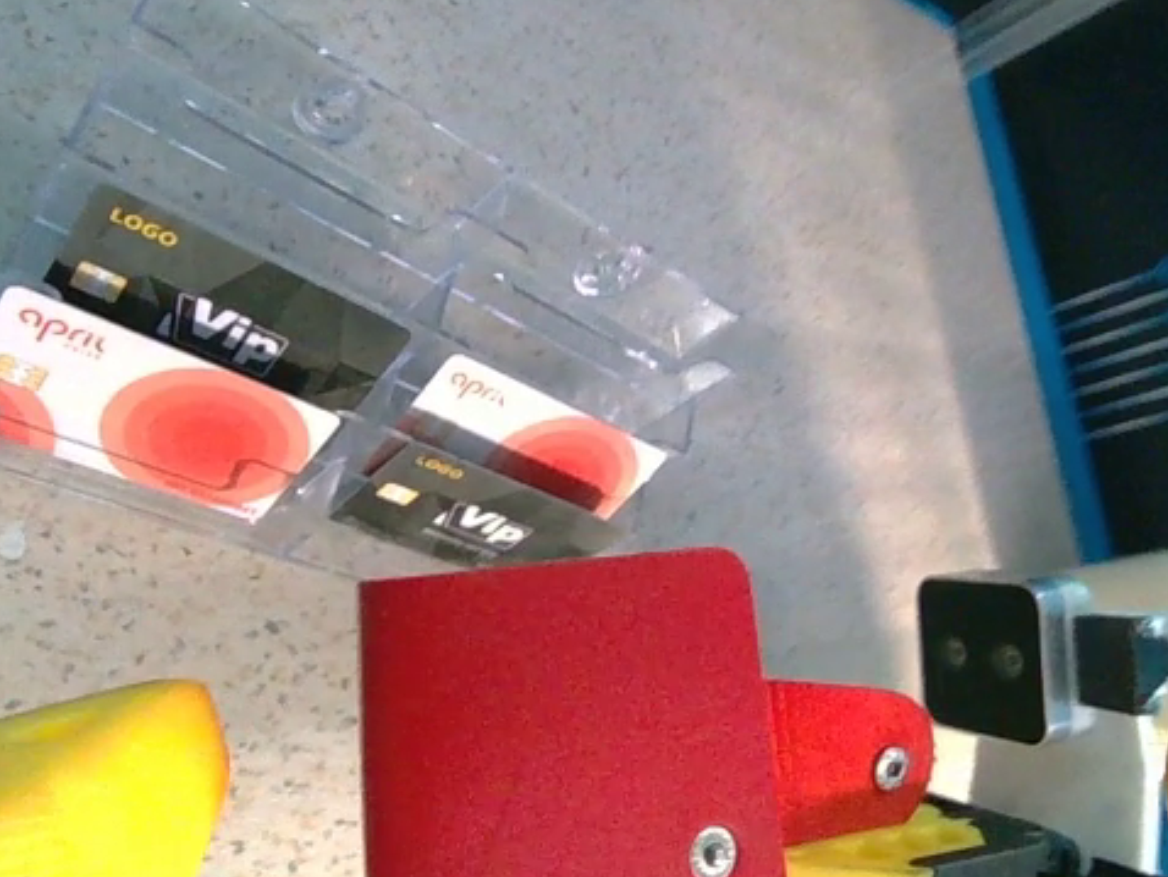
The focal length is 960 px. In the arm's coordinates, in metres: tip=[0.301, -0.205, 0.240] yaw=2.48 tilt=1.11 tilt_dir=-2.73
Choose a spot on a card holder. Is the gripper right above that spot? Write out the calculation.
Card holder: at (543, 756)
Going straight down, the gripper lands at: (83, 786)
Error right in the picture ~ 0.032 m
Error up in the picture ~ 0.003 m
Picture right, in the arm's axes = (cos(yaw), sin(yaw)) = (cos(2.48), sin(2.48)) = (-0.789, 0.614)
Picture up, in the arm's axes = (-sin(yaw), cos(yaw)) = (-0.614, -0.789)
Move = error right * picture right + error up * picture up = 0.032 * (-0.789, 0.614) + 0.003 * (-0.614, -0.789) = (-0.027, 0.017) m
Target = tip + move = (0.301, -0.205) + (-0.027, 0.017) = (0.274, -0.188) m
Distance to move = sqrt((-0.027)**2 + 0.017**2) = 0.032 m
Lined up (within 0.02 m)? 0.032 >= 0.02, so no
